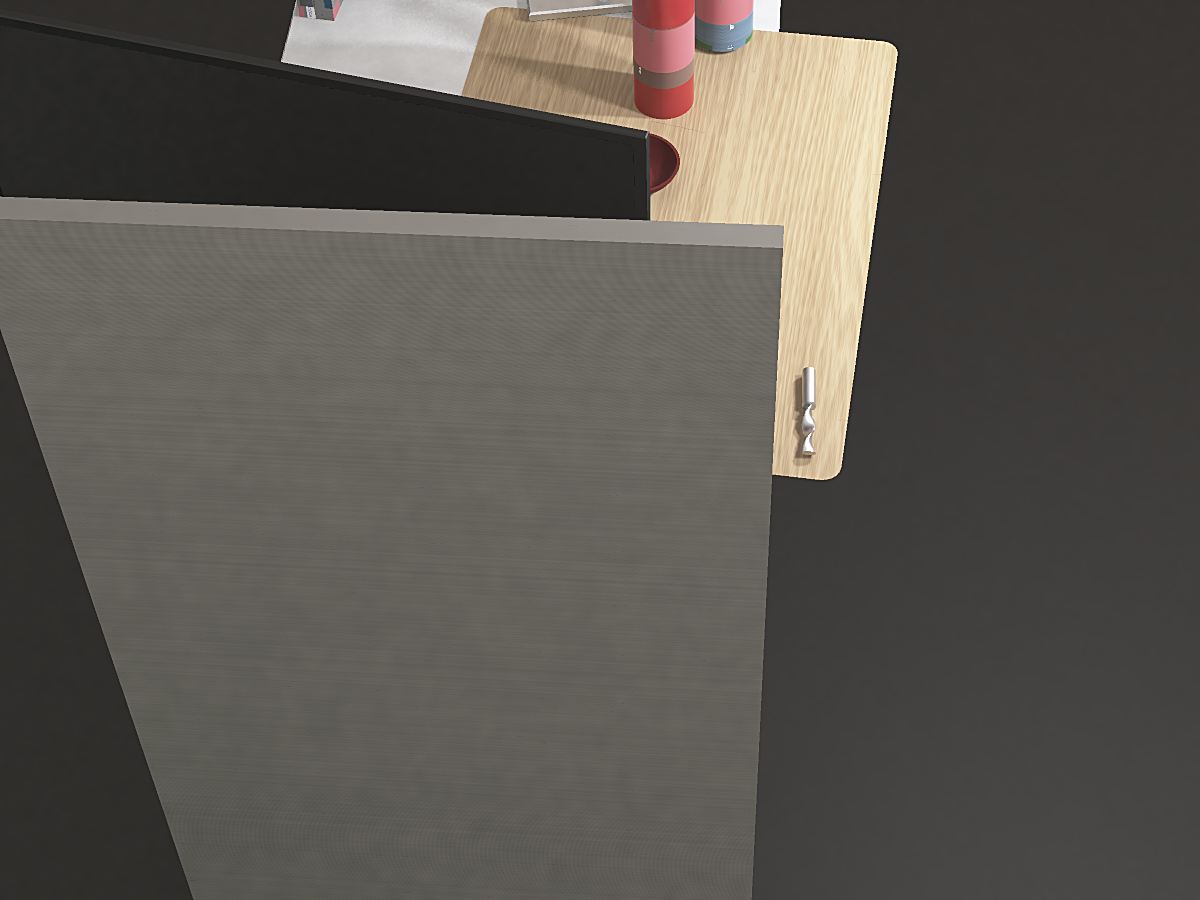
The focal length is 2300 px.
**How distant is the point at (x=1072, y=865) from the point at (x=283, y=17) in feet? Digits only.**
5.9

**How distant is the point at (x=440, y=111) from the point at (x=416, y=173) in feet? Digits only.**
0.2

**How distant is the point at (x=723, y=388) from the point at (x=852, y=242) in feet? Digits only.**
2.1

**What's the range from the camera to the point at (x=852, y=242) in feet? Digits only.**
7.1

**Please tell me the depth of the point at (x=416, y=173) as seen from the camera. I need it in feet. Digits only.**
5.4

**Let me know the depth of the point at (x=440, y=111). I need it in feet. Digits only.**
5.3

